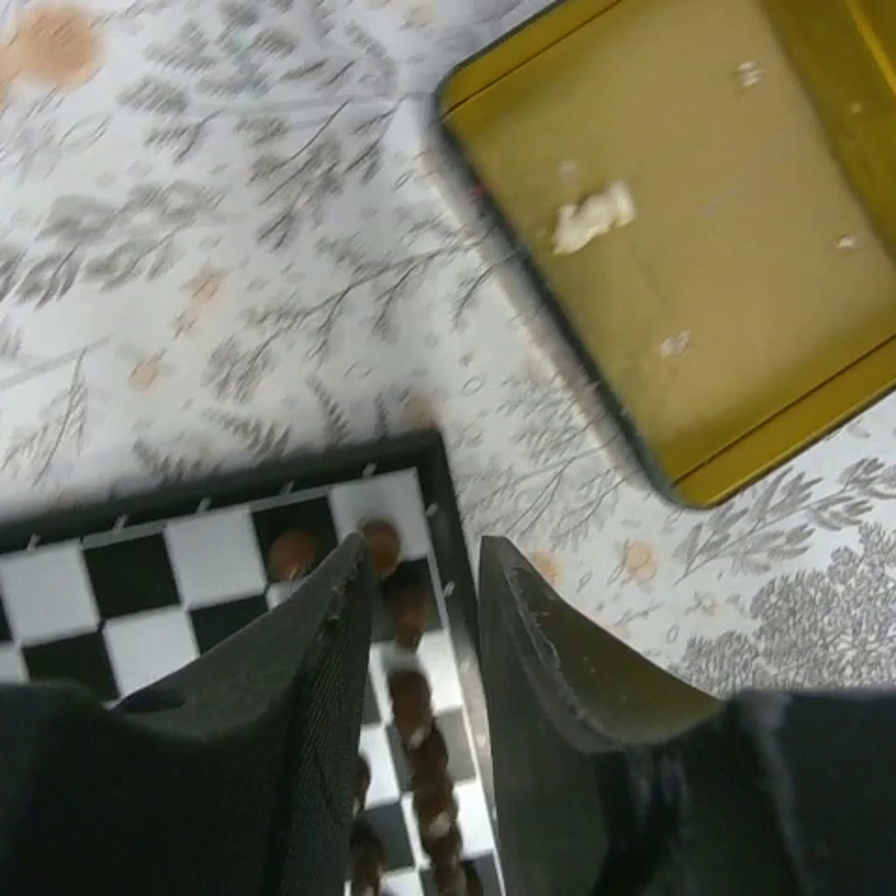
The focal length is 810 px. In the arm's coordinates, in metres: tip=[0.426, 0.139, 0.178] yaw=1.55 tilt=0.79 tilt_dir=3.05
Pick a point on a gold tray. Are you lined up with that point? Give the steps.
Gold tray: pixel (855, 224)
Going straight down, the gripper lands at: (406, 469)
Error right in the picture ≈ 0.180 m
Error up in the picture ≈ 0.094 m
Picture right, in the arm's axes = (cos(yaw), sin(yaw)) = (cos(1.55), sin(1.55)) = (0.021, 1.000)
Picture up, in the arm's axes = (-sin(yaw), cos(yaw)) = (-1.000, 0.021)
Move = error right * picture right + error up * picture up = 0.180 * (0.021, 1.000) + 0.094 * (-1.000, 0.021) = (-0.090, 0.182) m
New position = tip + move = (0.426, 0.139) + (-0.090, 0.182) = (0.336, 0.321) m
Length of the move = sqrt((-0.090)^2 + 0.182^2) = 0.203 m
Lined up (within 0.02 m)? 0.203 >= 0.02, so no
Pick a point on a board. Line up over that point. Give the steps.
Board: pixel (84, 596)
Going straight down, the gripper lands at: (406, 469)
Error right in the picture ≈ -0.121 m
Error up in the picture ≈ -0.046 m
Picture right, in the arm's axes = (cos(yaw), sin(yaw)) = (cos(1.55), sin(1.55)) = (0.021, 1.000)
Picture up, in the arm's axes = (-sin(yaw), cos(yaw)) = (-1.000, 0.021)
Move = error right * picture right + error up * picture up = -0.121 * (0.021, 1.000) + (-0.046) * (-1.000, 0.021) = (0.043, -0.122) m
New position = tip + move = (0.426, 0.139) + (0.043, -0.122) = (0.469, 0.017) m
Length of the move = sqrt(0.043^2 + (-0.122)^2) = 0.129 m
Lined up before moving (within 0.02 m)? 0.129 >= 0.02, so no
